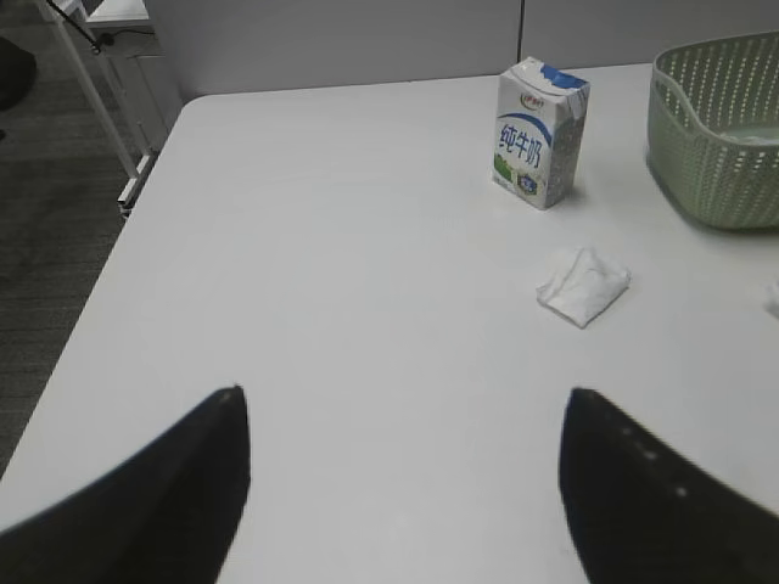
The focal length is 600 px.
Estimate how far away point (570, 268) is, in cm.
44.2
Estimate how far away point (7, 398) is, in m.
1.18
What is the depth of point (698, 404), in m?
0.37
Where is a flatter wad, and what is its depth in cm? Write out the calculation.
Pixel: (582, 284)
Opposite edges: (551, 267), (611, 303)
Apparent size = sqrt((611 - 551)^2 + (303 - 267)^2) = 70 px
Actual size ≈ 5.2 cm
Depth = focal length * actual size / apparent size = 600 * 5.2 / 70 = 44.6 cm
